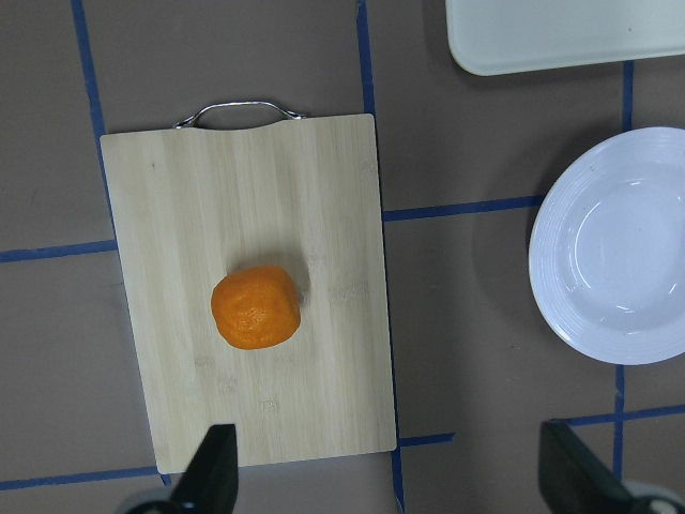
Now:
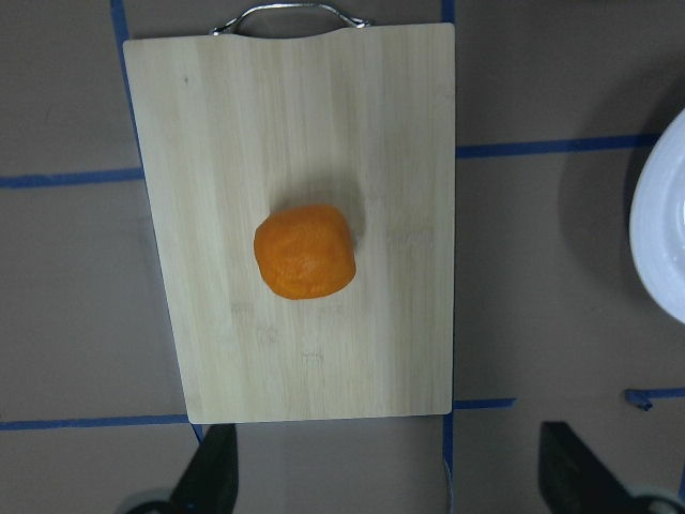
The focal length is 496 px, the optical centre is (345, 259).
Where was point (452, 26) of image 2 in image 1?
[371, 116]
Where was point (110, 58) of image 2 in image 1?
[88, 150]
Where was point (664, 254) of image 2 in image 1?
[563, 295]
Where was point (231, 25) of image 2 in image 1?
[191, 120]
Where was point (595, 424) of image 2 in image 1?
[530, 453]
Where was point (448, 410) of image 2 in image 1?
[394, 447]
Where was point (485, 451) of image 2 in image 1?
[433, 485]
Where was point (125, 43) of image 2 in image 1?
[102, 137]
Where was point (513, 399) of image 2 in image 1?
[452, 434]
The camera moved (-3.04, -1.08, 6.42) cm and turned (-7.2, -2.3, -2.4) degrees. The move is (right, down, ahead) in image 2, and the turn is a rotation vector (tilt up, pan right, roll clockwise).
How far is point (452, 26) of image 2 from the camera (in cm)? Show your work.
Match in image 1: (371, 116)
Lens distortion: small
Without the rotation = (371, 116) rotated by (7.2, 2.3, 2.4) degrees = (400, 47)
Disparity in x = 400 − 452 = -52 px
Pixels from centre = 400 − 345 = 55 px
Depth = (focal length × move right − pixels from centre × move ahead) / disparity = (496 × (-3.04) − 55 × 6.42) / (-52) = (-1507.84 − 353.1) / (-52) = -1860.94 / (-52) = 35.8 cm
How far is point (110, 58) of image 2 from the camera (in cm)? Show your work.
Match in image 1: (88, 150)
Lens distortion: small
Without the rotation = (88, 150) rotated by (7.2, 2.3, 2.4) degrees = (110, 75)
Disparity in y = 75 − 58 = 17 px
Pixels from centre = 75 − 259 = -184 px
Depth = (focal length × move down − pixels from centre × move ahead) / disparity = (496 × (-1.08) − (-184) × 6.42) / 17 = (-535.68 − (-1181.28)) / 17 = 645.6 / 17 = 38.0 cm
